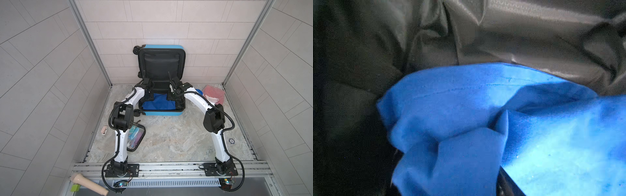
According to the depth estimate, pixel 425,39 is 95 mm from the camera.
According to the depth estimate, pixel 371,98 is 68 mm from the camera.
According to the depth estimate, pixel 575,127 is 99 mm from the camera.
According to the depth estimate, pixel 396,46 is 78 mm from the camera.
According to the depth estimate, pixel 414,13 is 78 mm from the camera.
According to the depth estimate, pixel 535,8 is 112 mm from the camera.
